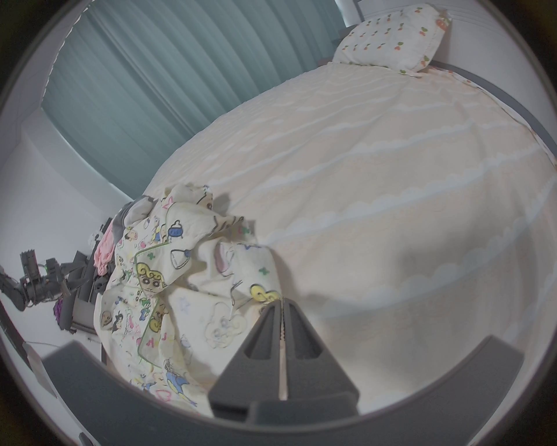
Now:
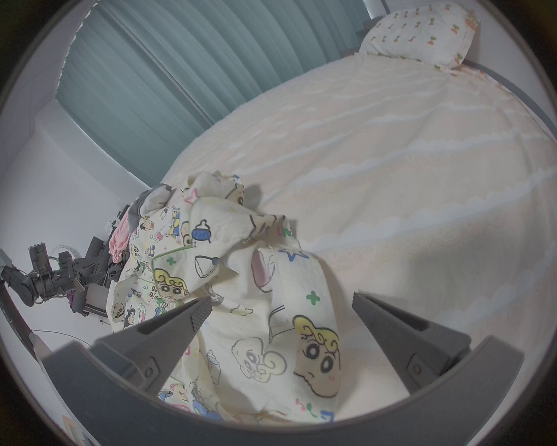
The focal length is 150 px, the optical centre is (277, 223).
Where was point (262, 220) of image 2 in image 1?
[223, 219]
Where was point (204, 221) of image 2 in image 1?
[177, 221]
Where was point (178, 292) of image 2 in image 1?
[157, 284]
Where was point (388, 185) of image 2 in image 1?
[328, 185]
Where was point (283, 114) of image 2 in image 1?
[254, 127]
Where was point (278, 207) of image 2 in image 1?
[241, 210]
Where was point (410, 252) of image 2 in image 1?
[342, 239]
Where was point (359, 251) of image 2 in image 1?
[299, 241]
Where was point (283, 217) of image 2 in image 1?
[242, 217]
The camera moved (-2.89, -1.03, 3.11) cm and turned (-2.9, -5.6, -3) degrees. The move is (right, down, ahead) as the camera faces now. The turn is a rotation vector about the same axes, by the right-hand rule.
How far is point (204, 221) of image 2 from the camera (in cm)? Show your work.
Match in image 1: (177, 221)
Lens distortion: too large to triangulate
Depth ≈ 11.3 cm
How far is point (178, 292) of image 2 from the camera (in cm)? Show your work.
Match in image 1: (157, 284)
Lens distortion: too large to triangulate
Depth ≈ 12.5 cm
